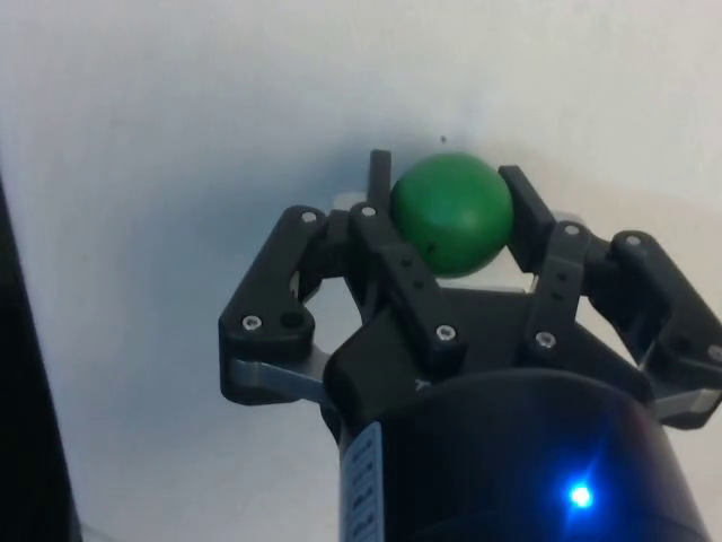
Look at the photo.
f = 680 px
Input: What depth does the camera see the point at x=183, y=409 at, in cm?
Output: about 38.0 centimeters
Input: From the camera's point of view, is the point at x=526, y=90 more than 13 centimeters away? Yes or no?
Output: yes
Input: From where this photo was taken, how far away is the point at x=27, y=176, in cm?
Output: about 29.5 centimeters
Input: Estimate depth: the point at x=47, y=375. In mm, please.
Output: about 369 millimeters
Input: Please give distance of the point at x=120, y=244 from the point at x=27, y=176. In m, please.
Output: about 0.047 meters
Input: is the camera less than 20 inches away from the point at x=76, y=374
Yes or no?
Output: yes
